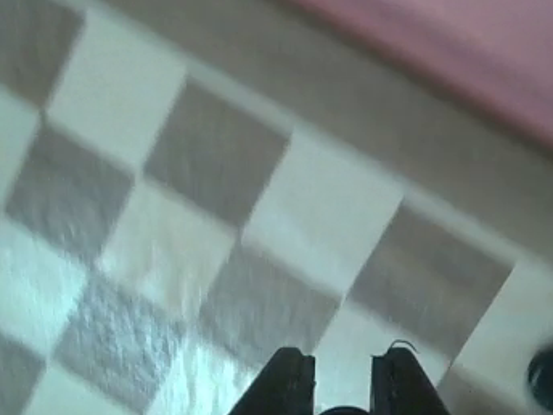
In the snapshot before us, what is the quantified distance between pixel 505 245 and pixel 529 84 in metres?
0.04

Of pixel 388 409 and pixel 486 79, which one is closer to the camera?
pixel 388 409

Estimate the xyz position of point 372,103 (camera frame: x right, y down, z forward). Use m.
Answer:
(0.023, -0.025, 0.148)

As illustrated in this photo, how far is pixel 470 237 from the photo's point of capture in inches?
5.81

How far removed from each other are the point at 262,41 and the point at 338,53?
0.062ft

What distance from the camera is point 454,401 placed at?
156 millimetres

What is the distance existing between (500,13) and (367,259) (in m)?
0.07

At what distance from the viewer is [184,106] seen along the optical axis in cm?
16.0

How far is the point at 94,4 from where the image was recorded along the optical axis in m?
0.16

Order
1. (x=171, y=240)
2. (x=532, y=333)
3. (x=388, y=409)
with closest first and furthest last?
(x=388, y=409)
(x=532, y=333)
(x=171, y=240)

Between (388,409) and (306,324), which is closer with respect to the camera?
(388,409)

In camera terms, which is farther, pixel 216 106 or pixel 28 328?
pixel 28 328

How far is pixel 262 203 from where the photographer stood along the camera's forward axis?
16.0 centimetres

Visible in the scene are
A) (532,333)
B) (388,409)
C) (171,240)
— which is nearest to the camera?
(388,409)

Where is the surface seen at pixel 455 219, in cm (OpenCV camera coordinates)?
(4.3, 0.3, 14.8)

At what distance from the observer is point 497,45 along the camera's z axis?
0.16 m

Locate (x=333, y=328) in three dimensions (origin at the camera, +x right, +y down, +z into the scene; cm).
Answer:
(1.5, 3.0, 16.1)

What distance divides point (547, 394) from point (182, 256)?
9.5 centimetres

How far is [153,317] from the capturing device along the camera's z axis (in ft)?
0.57

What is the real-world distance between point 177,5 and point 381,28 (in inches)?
2.05

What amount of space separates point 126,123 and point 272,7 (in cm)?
4.8

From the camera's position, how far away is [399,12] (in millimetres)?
161

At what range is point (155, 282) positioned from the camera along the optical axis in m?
0.17
